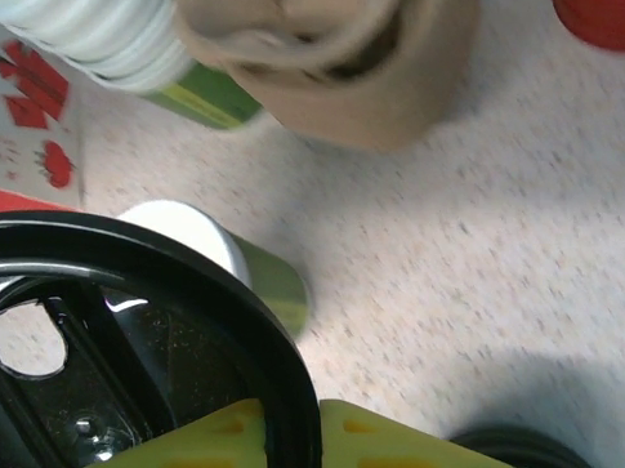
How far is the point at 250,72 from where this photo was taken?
0.731 feet

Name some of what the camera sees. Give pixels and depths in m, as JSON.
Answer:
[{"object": "cup", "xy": [266, 280], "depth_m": 0.238}, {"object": "lid", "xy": [66, 375], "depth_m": 0.095}]

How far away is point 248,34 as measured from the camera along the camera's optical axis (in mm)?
199

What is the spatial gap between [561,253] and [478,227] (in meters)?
0.04

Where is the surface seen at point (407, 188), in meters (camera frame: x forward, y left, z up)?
(0.296, -0.055, 0.026)

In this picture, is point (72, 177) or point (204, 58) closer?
point (204, 58)

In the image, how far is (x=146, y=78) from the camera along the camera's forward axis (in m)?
0.25

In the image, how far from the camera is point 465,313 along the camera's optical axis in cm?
27.1

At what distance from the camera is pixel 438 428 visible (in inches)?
10.45

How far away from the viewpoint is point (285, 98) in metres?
0.23

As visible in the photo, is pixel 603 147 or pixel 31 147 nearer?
pixel 603 147

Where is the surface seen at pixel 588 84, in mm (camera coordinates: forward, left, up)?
(268, -143, 77)

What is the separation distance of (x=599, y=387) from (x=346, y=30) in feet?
0.65

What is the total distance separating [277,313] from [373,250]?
0.08m

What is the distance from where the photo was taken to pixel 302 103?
0.730ft

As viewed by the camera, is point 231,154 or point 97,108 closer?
point 231,154

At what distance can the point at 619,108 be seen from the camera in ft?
0.85

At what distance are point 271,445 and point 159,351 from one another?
0.100 feet
